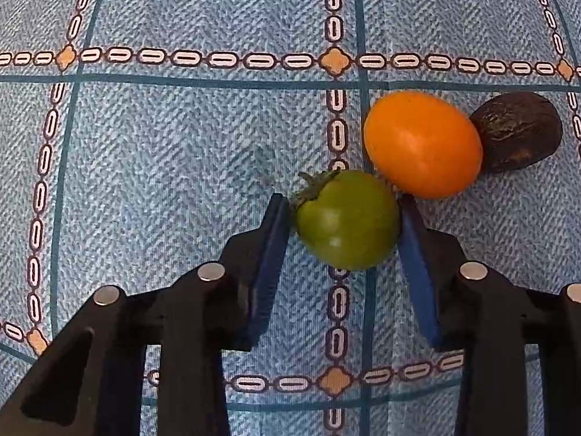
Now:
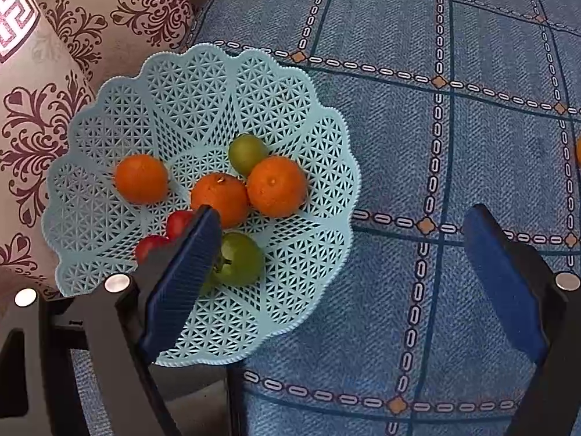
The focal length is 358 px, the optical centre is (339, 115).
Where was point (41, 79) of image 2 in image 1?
out of view
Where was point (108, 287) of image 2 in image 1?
on the gripper
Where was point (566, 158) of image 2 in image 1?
hidden
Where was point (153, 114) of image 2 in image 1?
out of view
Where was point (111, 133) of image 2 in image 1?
out of view
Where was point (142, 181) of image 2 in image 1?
out of view
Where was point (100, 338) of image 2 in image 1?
on the gripper
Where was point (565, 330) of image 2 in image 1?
on the gripper
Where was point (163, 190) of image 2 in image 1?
out of view
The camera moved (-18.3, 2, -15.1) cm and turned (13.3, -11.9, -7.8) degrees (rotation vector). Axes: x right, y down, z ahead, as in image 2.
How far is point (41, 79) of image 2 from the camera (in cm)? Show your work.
In image 1: out of view, so can't triangulate
Depth by eye: about 17.5 cm
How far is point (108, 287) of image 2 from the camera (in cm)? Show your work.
In image 1: it moves with the camera, so can't triangulate
Depth by eye: about 6.6 cm
